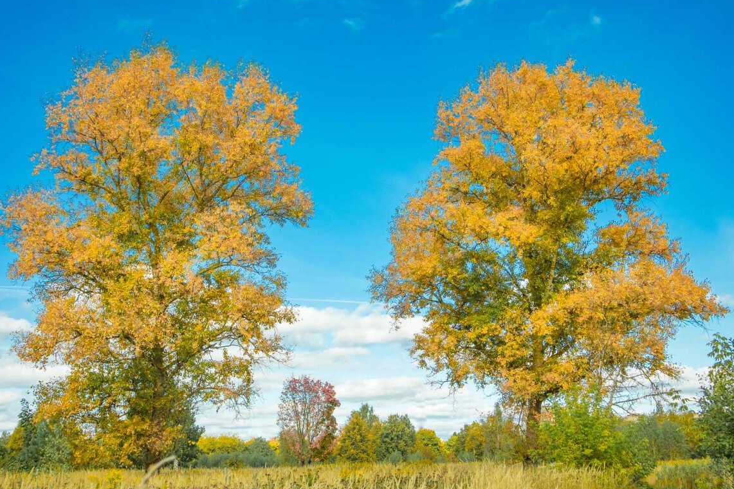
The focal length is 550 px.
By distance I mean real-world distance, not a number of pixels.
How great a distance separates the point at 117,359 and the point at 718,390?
1493 centimetres

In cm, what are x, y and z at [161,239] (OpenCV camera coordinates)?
(-663, -16, 1754)

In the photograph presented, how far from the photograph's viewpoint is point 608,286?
58.1 feet

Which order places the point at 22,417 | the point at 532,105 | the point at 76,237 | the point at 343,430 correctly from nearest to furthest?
1. the point at 76,237
2. the point at 532,105
3. the point at 22,417
4. the point at 343,430

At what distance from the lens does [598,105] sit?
846 inches

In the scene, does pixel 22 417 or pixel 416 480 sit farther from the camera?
pixel 22 417

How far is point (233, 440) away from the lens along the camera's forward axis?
7653 cm

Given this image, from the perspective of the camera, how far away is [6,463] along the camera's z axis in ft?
78.6

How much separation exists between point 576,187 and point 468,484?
16228 mm

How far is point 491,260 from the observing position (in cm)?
2053

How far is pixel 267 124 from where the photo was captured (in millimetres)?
18400

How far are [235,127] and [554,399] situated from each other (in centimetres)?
1308

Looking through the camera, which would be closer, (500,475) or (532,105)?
(500,475)

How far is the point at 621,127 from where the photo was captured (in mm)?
19961

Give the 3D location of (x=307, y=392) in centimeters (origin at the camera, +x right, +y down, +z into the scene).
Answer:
(-456, 1125, 4172)

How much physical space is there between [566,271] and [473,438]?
37.0 metres

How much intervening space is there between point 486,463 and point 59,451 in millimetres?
11871

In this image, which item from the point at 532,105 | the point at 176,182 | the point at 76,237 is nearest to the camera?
the point at 76,237

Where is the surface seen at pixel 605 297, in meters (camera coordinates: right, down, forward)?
(7.52, 1.67, 17.36)

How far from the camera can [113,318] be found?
14.8 metres

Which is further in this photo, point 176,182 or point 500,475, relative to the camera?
point 176,182

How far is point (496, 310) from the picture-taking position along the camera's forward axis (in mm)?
19482

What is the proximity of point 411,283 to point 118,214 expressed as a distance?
1055 cm
